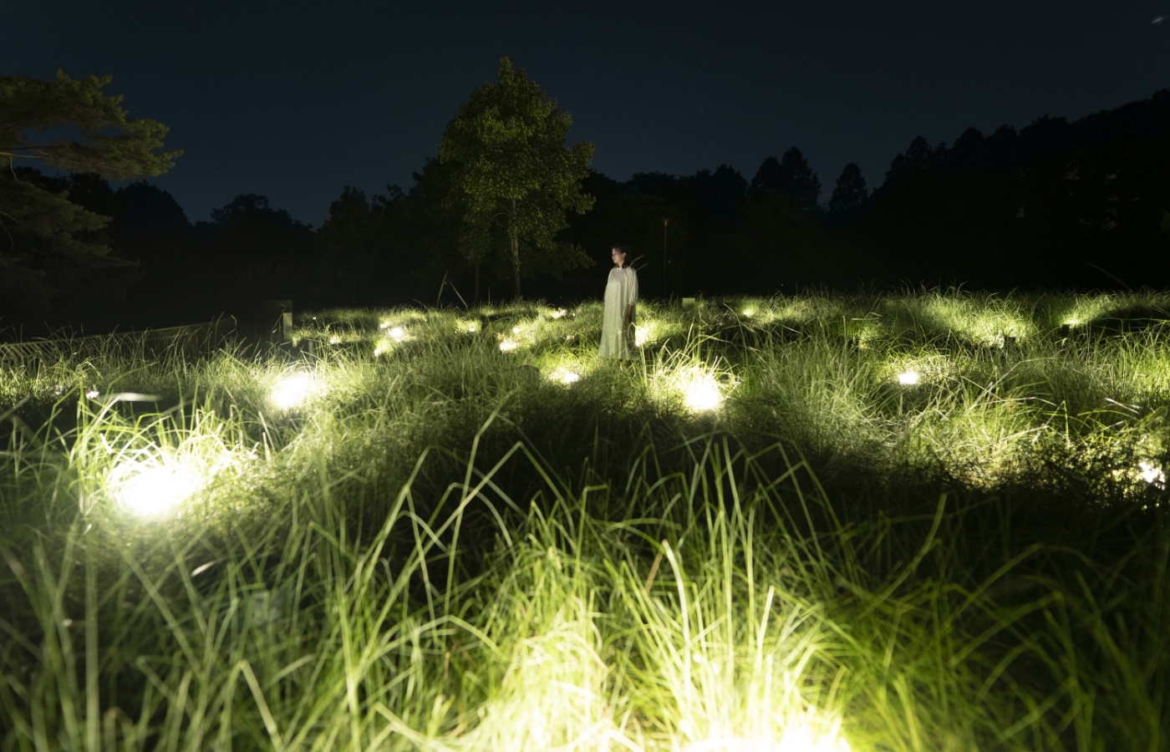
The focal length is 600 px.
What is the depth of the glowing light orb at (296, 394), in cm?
407.8
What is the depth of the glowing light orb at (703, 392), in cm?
396.5
